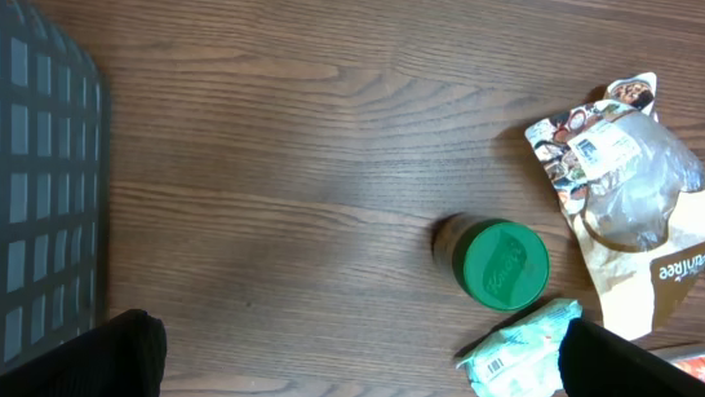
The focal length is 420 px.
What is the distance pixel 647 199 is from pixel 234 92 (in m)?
0.368

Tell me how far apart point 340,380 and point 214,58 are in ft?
1.006

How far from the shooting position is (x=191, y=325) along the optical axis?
372 millimetres

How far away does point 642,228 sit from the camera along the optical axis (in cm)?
35.2

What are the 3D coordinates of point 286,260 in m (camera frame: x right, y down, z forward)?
(-0.059, 0.055, 0.375)

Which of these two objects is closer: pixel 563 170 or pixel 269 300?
pixel 563 170

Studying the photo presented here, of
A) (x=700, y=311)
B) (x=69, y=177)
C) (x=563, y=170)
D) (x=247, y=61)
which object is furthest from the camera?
(x=700, y=311)

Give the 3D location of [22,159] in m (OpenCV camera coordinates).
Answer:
(-0.175, -0.021, 0.222)

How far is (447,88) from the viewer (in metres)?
0.377

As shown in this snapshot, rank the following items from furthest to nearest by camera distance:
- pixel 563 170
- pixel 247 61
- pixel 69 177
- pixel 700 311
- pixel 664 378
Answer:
1. pixel 700 311
2. pixel 247 61
3. pixel 563 170
4. pixel 69 177
5. pixel 664 378

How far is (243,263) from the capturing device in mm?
373

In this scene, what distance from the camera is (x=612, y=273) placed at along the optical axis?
348 mm

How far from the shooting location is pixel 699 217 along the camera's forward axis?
1.143 ft

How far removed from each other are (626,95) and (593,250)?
0.470 feet

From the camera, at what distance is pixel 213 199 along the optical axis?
36.8cm

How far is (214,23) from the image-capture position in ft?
1.184

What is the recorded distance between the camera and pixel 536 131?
1.118ft

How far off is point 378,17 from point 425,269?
0.231 m

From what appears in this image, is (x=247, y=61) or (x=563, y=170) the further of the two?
(x=247, y=61)

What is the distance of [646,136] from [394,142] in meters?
0.210

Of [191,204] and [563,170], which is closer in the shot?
[563,170]

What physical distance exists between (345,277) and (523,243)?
0.156 m

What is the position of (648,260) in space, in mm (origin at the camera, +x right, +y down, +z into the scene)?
(245, 51, 340)
